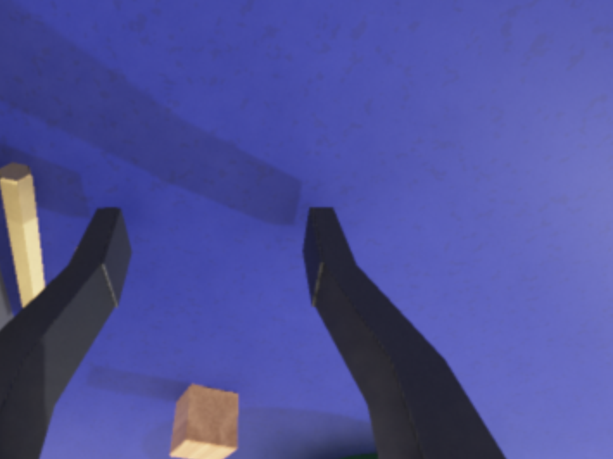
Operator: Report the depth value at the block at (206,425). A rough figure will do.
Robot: Roughly 20 centimetres from the viewpoint.
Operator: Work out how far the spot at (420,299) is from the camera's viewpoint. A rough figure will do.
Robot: The depth is 17 centimetres.
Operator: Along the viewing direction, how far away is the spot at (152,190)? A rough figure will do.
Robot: It's roughly 11 centimetres from the lens.
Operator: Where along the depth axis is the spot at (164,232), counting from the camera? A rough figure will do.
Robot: I'd estimate 12 centimetres.
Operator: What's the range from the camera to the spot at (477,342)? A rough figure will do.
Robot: It's roughly 19 centimetres from the lens.
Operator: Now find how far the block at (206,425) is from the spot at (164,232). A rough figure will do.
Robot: I get 12 centimetres.
